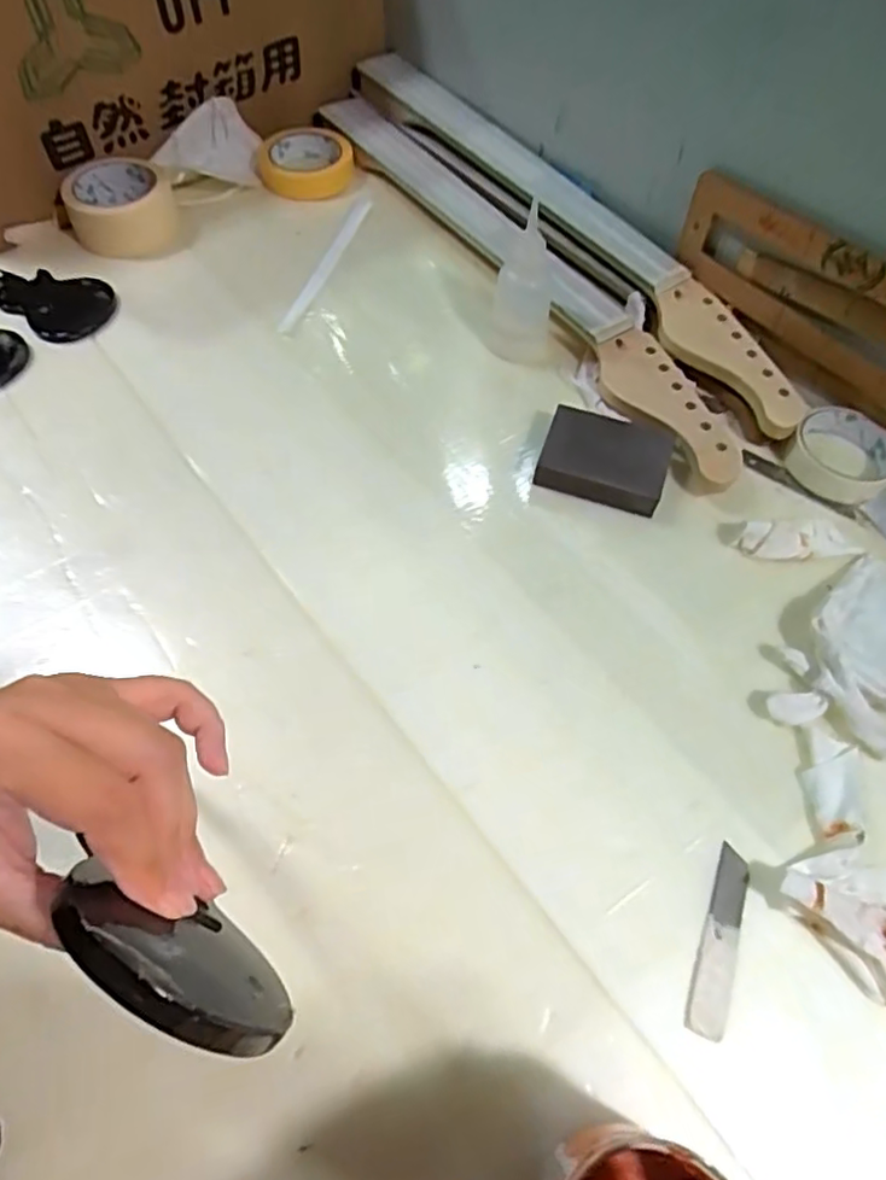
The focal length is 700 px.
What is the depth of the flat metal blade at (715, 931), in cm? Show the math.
Opposite edges: (735, 850), (701, 1037)
Actual span ≈ 10.7 cm
Apparent span = √((735 - 701)² + (1037 - 850)²) = 190 px
Depth = focal length × actual span / apparent span = 700 × 10.7 / 190 = 39.4 cm
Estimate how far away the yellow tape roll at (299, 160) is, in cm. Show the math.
Opposite edges: (256, 164), (354, 164)
Actual span ≈ 10.7 cm
Apparent span = 354 - 256 = 98 px
Depth = focal length × actual span / apparent span = 700 × 10.7 / 98 = 76.4 cm
